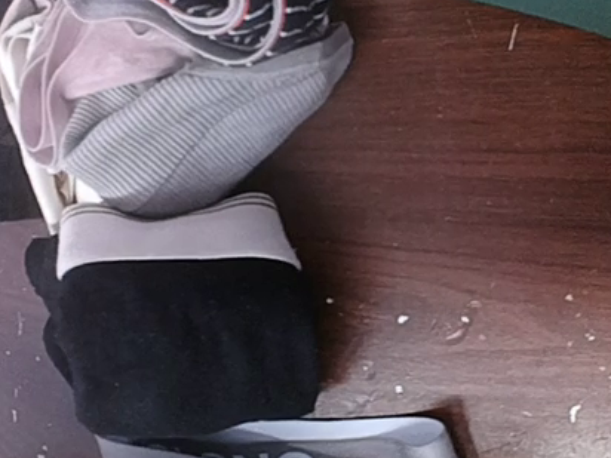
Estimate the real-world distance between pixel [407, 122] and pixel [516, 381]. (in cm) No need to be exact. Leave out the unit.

9

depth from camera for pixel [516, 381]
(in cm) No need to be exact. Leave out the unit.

15

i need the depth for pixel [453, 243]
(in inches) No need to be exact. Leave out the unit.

6

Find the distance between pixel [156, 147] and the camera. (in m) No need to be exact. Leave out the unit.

0.15

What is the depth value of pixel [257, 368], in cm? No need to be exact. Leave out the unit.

15

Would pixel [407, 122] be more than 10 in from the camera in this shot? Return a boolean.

False

